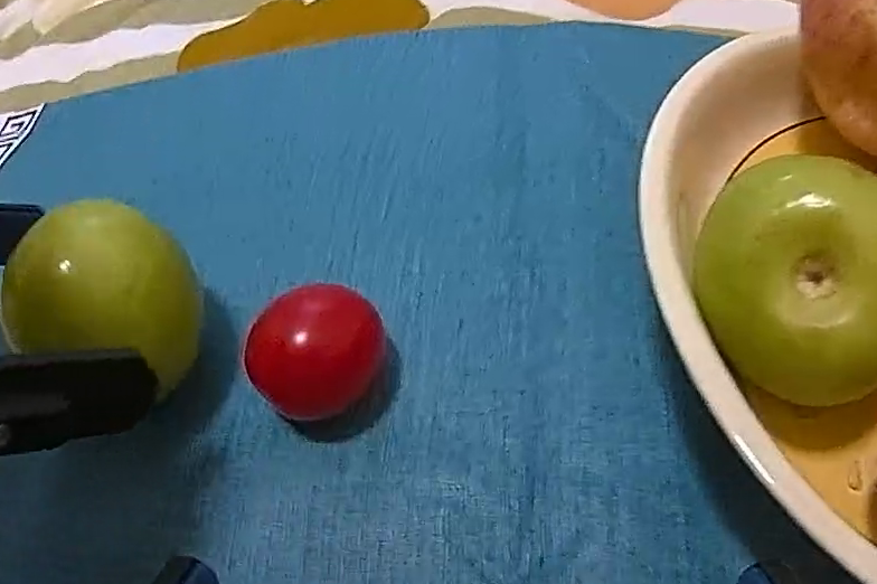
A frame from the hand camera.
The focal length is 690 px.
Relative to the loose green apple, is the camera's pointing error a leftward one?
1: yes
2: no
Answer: 2
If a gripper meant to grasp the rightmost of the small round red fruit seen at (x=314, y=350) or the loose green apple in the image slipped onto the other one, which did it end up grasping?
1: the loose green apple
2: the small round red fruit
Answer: 1
